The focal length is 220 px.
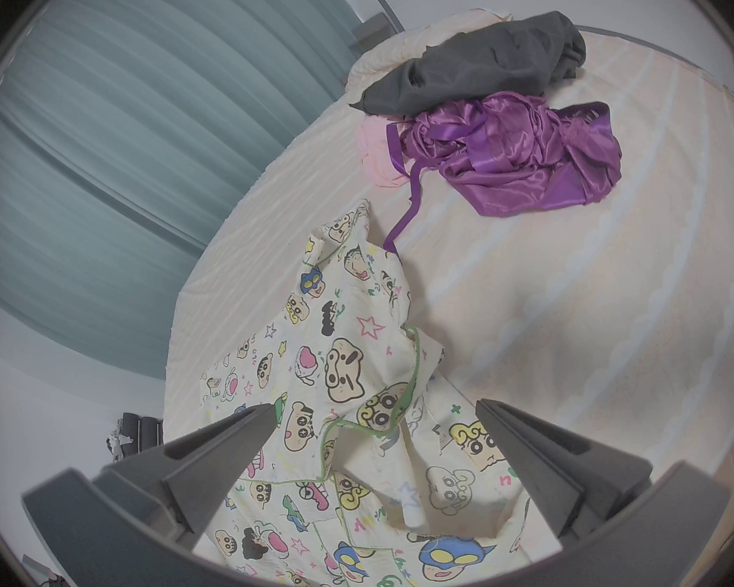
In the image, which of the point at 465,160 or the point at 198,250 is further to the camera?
the point at 198,250

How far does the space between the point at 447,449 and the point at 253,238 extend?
0.646m

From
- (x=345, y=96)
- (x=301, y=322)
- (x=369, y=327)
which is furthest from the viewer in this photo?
(x=345, y=96)

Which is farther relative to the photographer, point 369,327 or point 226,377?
point 226,377

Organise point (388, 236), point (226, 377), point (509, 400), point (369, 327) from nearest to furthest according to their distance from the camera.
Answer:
point (509, 400) < point (369, 327) < point (388, 236) < point (226, 377)

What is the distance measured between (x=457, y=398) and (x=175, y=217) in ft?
5.330

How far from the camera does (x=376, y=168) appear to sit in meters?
0.319

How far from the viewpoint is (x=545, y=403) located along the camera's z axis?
121mm

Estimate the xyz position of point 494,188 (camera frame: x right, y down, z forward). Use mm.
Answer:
(135, -111, 200)

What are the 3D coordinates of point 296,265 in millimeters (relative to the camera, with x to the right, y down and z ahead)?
(-122, -48, 370)

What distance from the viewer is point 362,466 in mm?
172

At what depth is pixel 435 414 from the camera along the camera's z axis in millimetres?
162

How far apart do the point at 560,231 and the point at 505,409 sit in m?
0.182

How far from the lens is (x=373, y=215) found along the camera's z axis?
30.4cm

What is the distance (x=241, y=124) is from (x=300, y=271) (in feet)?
4.145

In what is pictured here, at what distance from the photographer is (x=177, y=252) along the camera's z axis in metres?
1.163

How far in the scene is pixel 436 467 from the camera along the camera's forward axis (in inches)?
5.59

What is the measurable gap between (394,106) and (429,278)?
24.6 cm

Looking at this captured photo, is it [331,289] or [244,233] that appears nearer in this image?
[331,289]

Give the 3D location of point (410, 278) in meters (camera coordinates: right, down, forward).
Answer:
(0.046, -0.016, 0.227)

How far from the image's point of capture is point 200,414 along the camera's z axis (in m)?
0.390

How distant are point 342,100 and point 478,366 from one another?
1.099 metres

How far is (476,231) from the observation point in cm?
20.5
